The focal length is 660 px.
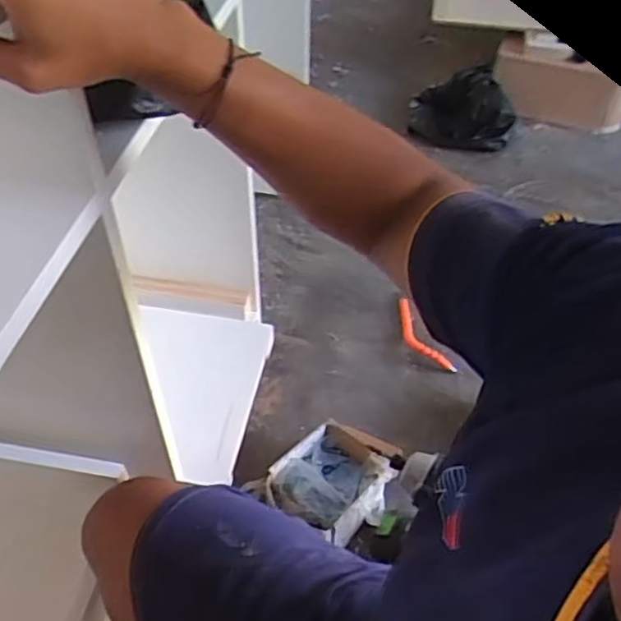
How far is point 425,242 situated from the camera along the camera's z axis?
16.54 inches

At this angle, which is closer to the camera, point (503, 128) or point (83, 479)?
point (83, 479)

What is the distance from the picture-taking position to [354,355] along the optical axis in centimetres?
120.4

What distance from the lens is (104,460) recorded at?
0.77 meters

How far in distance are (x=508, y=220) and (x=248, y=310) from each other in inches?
30.25

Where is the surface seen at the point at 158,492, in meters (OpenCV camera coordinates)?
(-0.167, 0.200, 0.721)

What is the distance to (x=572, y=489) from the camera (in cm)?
24.8

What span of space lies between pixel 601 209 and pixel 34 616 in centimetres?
144.5

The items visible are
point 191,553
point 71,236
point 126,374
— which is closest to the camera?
point 71,236

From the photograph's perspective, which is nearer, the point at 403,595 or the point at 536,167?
the point at 403,595

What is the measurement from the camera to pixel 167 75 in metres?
0.40

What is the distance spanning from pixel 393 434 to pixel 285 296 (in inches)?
13.92

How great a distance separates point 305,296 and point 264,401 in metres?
0.26

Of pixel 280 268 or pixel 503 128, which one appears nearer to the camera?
pixel 280 268

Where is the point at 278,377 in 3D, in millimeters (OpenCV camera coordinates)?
(-58, 119, 1166)

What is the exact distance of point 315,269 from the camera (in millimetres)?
1338

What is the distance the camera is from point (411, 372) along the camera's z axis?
3.905 feet

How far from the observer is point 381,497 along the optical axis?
0.98 meters

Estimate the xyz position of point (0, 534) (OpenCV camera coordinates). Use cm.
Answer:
(-33.5, 24.2, 70.9)

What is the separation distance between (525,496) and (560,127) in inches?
66.25

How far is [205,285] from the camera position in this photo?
3.729 feet

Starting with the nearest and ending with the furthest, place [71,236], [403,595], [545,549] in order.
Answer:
[545,549] → [403,595] → [71,236]

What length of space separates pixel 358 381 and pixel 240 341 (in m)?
0.24
